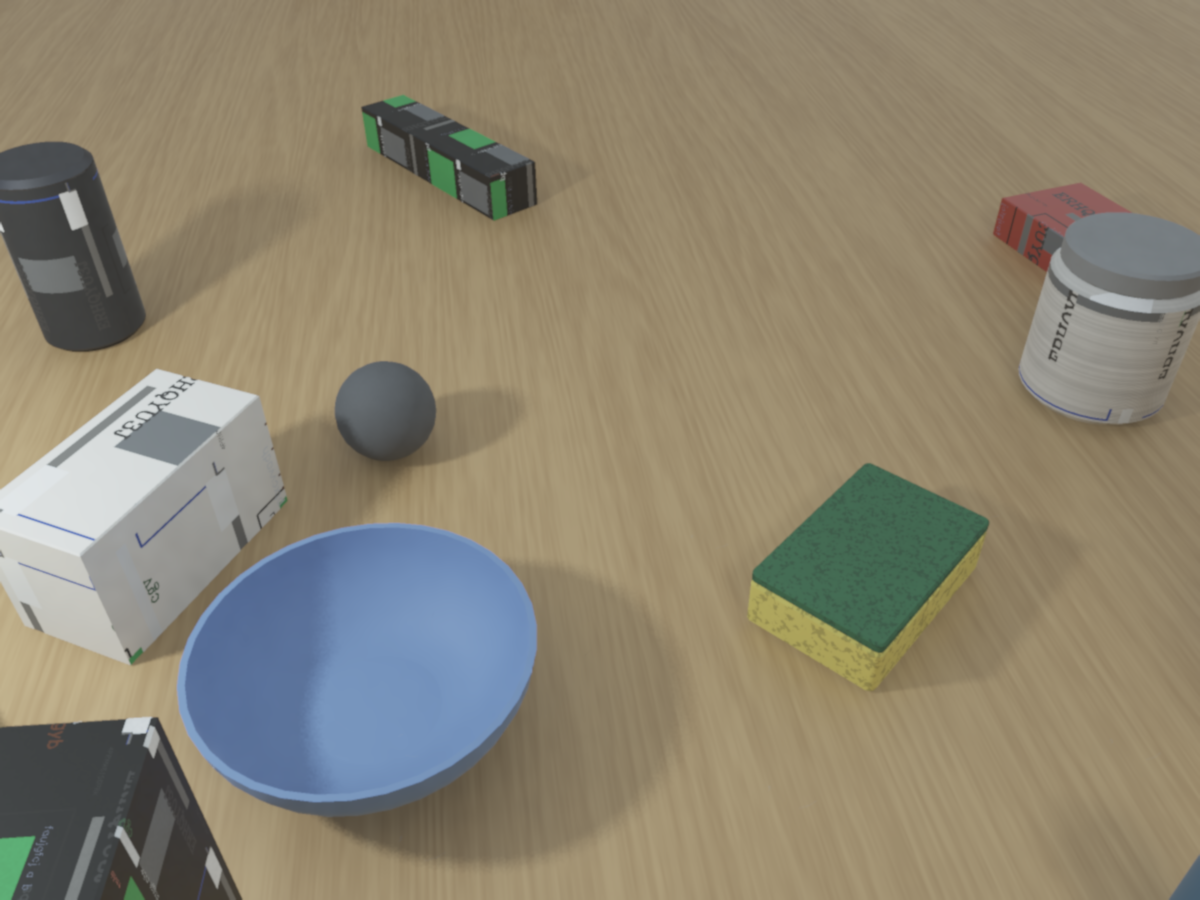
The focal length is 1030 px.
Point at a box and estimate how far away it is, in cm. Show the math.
Location: (451, 156)
Edges: (434, 185), (464, 126)
Size in pixels = sqrt((464 - 434)^2 + (185 - 126)^2) = 66 px
Real size: about 5.6 cm
Depth = focal length * real size / size in pixels = 1030 * 5.6 / 66 = 87.4 cm
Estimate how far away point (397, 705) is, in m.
0.458
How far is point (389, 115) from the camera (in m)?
0.903
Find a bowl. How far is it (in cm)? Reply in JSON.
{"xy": [358, 668], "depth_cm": 47.4}
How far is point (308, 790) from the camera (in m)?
0.418
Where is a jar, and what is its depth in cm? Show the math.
Location: (1114, 318)
Edges: (1085, 422), (1147, 215)
Size in pixels = sqrt((1147 - 1085)^2 + (422 - 215)^2) = 216 px
Real size: about 12.4 cm
Depth = focal length * real size / size in pixels = 1030 * 12.4 / 216 = 59.1 cm
